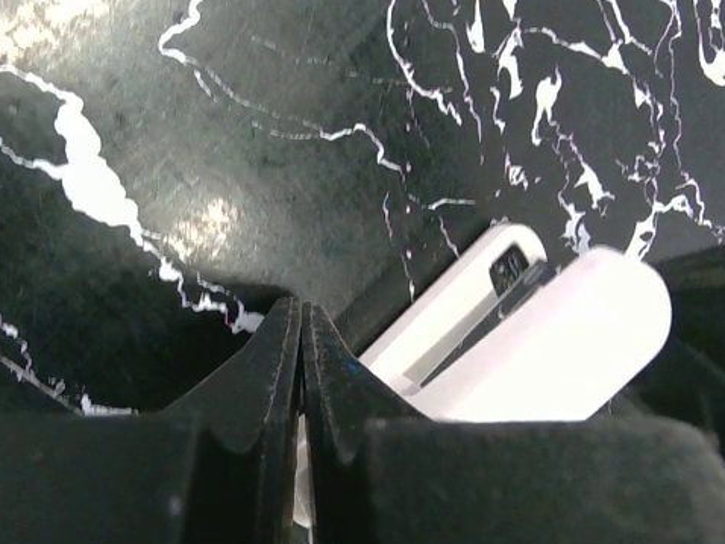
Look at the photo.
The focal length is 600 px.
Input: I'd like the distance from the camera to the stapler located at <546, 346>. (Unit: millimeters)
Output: Roughly 143 millimeters.
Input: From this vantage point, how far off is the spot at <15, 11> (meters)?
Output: Roughly 0.103 meters.
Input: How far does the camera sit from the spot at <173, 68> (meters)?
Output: Roughly 0.122 meters.
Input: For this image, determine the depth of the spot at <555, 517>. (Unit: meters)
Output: Roughly 0.033 meters.
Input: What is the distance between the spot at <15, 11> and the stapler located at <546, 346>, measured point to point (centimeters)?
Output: Roughly 13.2 centimeters.
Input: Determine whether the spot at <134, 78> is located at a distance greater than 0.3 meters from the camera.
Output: Nope.
